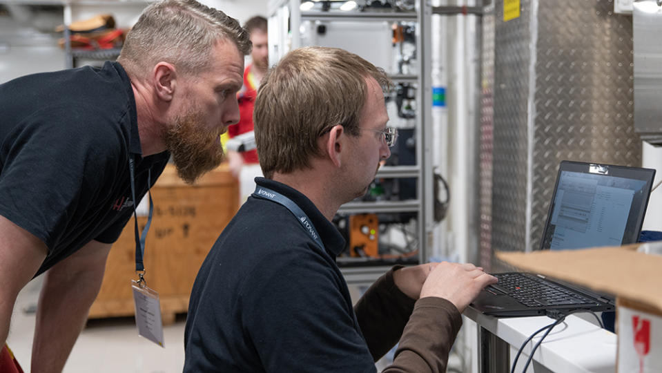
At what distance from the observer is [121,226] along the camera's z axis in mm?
1846

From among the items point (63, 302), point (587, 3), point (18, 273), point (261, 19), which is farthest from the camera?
point (261, 19)

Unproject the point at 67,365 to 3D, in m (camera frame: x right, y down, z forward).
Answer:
(-1.50, 1.02, 3.43)

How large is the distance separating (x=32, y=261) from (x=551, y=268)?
101cm

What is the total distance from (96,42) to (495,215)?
3.66 m

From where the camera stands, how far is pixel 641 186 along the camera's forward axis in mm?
1308

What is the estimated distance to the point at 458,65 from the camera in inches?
150

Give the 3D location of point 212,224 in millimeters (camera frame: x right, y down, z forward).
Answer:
(-809, 256, 4102)

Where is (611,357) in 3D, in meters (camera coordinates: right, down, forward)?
(0.50, 0.30, 1.07)

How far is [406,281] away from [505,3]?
1722mm

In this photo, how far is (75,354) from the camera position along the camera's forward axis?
362cm

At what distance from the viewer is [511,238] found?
2619 mm

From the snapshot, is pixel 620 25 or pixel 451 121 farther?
pixel 451 121

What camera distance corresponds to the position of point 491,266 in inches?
112

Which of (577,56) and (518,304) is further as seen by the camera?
(577,56)

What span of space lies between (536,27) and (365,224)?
3.93 feet

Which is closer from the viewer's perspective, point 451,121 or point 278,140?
point 278,140

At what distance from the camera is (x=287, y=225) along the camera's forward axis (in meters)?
1.07

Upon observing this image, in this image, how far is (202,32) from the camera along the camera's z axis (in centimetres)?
153

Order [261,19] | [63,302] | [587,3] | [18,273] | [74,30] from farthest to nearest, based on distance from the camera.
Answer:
[74,30]
[261,19]
[587,3]
[63,302]
[18,273]

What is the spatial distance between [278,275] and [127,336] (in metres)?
3.33

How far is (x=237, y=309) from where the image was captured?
1.02 meters

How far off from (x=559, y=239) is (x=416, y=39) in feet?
5.30
